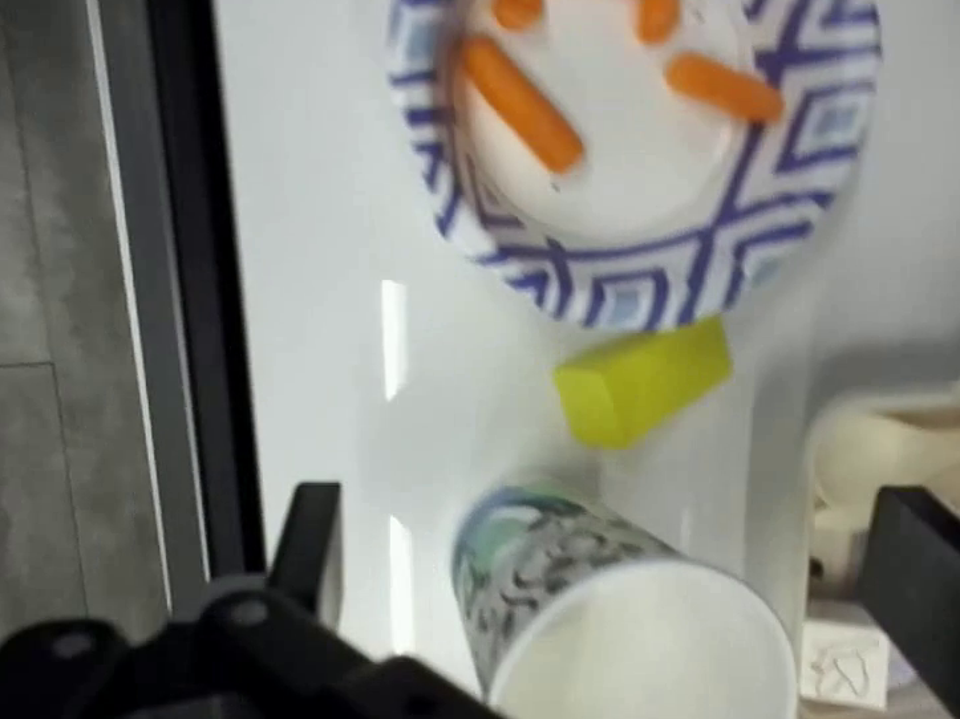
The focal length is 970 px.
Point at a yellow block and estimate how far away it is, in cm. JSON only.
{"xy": [632, 380], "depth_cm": 33.6}
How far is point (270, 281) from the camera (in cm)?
32.2
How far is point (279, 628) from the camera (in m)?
0.113
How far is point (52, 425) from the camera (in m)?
1.193
